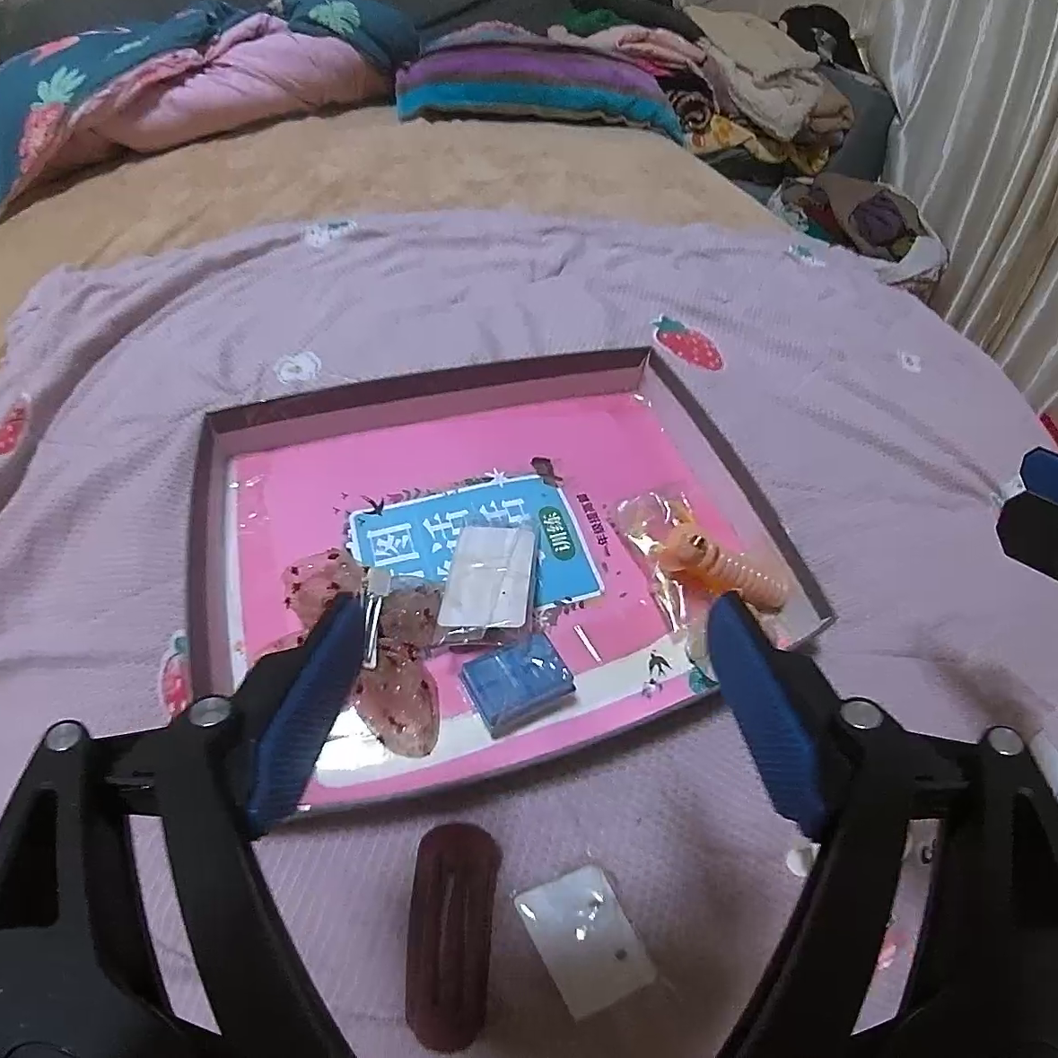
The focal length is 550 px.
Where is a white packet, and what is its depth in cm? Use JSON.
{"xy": [490, 579], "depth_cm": 25.8}
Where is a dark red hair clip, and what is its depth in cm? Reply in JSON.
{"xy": [451, 933], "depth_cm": 15.8}
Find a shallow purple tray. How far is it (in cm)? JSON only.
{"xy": [714, 449], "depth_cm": 33.8}
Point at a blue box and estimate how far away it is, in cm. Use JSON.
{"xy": [519, 682], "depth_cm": 22.6}
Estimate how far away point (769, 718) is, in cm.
8.0
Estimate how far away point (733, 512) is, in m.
0.324
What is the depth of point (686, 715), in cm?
24.4
